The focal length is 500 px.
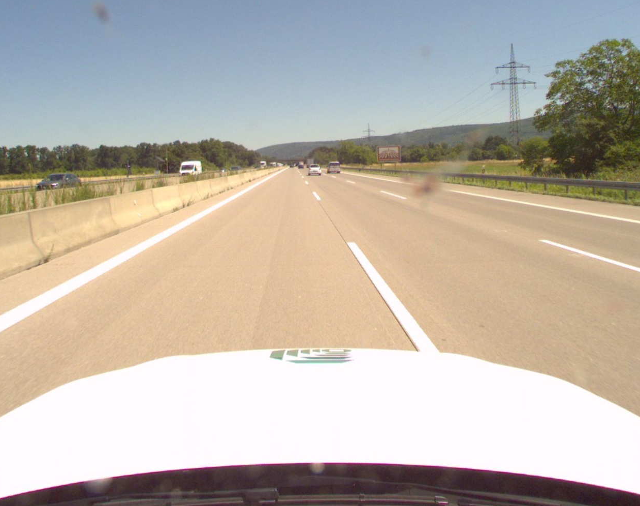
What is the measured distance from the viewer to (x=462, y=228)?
11.7m

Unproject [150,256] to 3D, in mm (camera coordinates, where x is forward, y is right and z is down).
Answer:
(8463, -2854, 42)

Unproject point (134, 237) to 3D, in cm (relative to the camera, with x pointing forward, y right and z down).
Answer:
(1076, -401, -34)

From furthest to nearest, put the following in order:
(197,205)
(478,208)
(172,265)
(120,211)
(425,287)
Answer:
(197,205) > (478,208) > (120,211) > (172,265) > (425,287)

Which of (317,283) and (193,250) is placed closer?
(317,283)

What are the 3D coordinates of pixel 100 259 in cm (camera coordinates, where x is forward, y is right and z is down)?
(833, -365, 8)

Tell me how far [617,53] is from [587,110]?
442 centimetres

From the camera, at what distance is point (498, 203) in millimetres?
18547

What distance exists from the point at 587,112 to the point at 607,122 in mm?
3993

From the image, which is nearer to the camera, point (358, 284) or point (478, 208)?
point (358, 284)

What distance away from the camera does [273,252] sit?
886cm

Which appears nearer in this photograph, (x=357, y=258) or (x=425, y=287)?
(x=425, y=287)

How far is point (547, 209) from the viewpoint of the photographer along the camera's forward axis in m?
16.1

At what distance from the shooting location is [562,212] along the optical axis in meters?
15.4

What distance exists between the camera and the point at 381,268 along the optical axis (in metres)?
7.56

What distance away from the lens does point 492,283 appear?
6.52 m

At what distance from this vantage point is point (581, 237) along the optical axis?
33.9 feet

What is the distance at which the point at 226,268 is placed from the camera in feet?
25.1

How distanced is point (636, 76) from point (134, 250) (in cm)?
3622

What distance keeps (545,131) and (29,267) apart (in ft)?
142

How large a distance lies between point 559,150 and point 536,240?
33.9m

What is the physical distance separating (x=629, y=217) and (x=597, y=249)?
6066mm

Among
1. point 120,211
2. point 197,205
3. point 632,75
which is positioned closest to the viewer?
point 120,211
